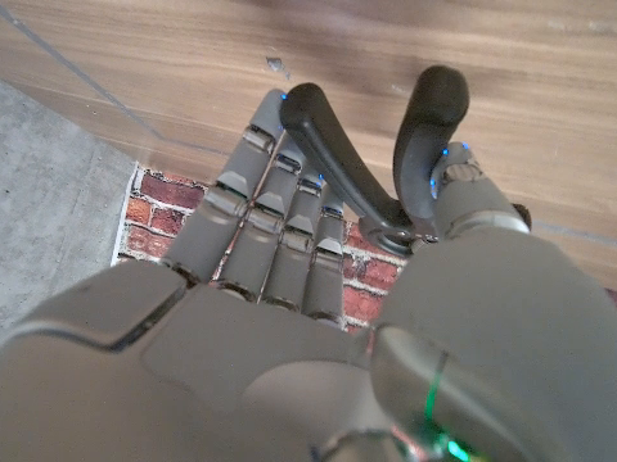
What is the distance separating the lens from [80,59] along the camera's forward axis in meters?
0.30

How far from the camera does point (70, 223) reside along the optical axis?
1.886 ft

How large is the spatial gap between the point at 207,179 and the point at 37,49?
37.7 centimetres

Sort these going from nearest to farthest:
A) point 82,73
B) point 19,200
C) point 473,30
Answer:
point 473,30, point 82,73, point 19,200

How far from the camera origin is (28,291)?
20.66 inches

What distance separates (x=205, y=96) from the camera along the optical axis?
29.7cm

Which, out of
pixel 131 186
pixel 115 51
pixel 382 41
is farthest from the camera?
pixel 131 186

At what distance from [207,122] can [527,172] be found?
1.133 ft

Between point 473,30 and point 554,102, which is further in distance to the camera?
point 554,102

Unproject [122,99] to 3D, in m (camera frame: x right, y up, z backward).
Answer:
(-0.237, 0.155, -0.362)

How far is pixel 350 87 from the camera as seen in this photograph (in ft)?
0.73

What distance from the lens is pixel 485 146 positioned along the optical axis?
24.6 centimetres

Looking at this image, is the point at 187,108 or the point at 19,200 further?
the point at 19,200

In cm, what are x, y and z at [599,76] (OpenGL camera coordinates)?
(15.4, 7.6, -15.8)

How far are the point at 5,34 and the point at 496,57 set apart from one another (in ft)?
1.46

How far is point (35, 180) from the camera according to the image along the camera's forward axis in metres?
0.50

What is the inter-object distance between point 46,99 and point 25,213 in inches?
7.60

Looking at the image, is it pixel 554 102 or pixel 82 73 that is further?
pixel 82 73

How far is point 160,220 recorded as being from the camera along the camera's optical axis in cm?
74.7

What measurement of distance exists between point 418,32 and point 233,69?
0.15 metres

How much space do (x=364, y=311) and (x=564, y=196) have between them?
406mm

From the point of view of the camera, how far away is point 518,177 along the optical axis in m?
0.28

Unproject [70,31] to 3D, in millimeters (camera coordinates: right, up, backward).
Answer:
(-212, 164, -253)
